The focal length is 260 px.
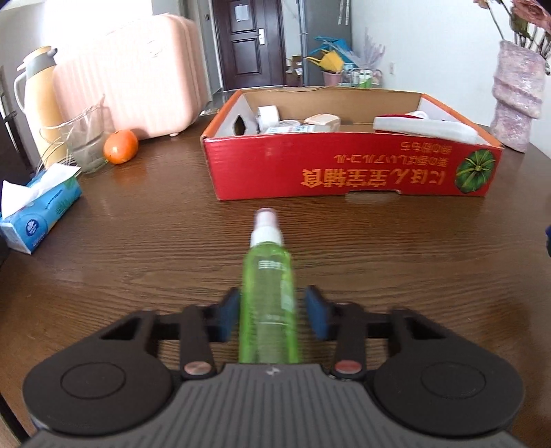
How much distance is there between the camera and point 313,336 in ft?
0.492

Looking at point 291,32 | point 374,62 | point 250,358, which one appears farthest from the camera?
point 291,32

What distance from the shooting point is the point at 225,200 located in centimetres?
26.5

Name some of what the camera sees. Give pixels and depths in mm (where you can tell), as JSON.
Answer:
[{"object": "green spray bottle", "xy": [269, 292], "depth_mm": 131}, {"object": "tissue pack", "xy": [38, 213]}, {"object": "red cardboard box", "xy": [344, 172], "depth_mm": 234}]

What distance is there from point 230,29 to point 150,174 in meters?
4.610

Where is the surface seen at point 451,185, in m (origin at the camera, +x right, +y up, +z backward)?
(0.198, 0.050, -0.235)

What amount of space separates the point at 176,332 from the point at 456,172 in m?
0.288

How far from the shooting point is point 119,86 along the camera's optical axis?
347 mm

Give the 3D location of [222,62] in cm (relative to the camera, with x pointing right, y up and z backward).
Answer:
(-91.5, 298.7, -385.1)

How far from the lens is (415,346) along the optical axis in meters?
0.063

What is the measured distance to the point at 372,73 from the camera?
61.44 inches

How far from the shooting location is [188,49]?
351mm

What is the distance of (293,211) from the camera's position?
243mm

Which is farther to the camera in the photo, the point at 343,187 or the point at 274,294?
the point at 343,187

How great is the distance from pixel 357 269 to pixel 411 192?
0.125 meters

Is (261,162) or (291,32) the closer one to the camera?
(261,162)

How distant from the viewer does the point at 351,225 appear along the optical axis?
224 mm

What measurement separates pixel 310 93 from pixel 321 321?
1.279ft
